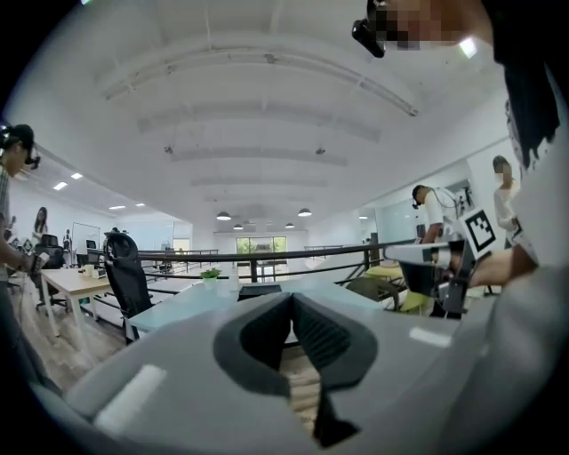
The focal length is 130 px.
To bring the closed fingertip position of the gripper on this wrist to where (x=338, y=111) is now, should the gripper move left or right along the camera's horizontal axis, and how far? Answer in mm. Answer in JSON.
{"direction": "right", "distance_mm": 1032}

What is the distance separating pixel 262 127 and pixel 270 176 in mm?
2304

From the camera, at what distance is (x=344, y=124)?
260.6 centimetres

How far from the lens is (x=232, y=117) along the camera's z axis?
2166mm

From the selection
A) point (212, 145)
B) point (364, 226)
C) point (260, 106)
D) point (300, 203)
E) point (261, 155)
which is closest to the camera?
point (260, 106)

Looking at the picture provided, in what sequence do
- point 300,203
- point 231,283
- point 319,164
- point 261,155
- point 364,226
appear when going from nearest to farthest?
point 231,283 < point 261,155 < point 319,164 < point 364,226 < point 300,203

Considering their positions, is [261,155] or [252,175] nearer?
[261,155]

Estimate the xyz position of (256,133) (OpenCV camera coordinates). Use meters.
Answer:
(-0.842, -2.373, 2.951)

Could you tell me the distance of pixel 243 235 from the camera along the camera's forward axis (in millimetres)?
7681

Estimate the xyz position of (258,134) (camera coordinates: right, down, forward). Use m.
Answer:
(-0.801, -2.364, 2.981)

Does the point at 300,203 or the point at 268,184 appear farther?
the point at 300,203

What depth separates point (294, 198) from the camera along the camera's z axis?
6760 mm

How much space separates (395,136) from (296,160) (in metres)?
2.919

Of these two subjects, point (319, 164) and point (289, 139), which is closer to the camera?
point (289, 139)

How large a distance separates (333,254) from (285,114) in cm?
289.3

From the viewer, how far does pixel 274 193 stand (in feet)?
20.340

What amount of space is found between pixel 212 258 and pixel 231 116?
9.041 ft

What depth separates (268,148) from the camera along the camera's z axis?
3.591m

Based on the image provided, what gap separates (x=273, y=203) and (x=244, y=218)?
1.948 m

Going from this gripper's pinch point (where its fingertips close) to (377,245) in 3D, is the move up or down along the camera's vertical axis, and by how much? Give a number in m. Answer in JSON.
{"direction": "down", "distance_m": 0.215}

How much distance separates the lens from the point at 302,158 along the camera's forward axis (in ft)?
13.342

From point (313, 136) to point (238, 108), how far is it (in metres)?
1.962

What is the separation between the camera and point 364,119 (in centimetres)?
237.6

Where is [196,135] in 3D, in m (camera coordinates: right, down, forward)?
(-2.332, -2.290, 2.558)

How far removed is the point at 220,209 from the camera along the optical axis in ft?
21.904

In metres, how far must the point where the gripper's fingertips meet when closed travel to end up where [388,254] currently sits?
0.178

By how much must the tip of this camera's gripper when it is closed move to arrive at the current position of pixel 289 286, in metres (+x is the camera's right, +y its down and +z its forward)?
(-0.011, 0.455, 0.983)
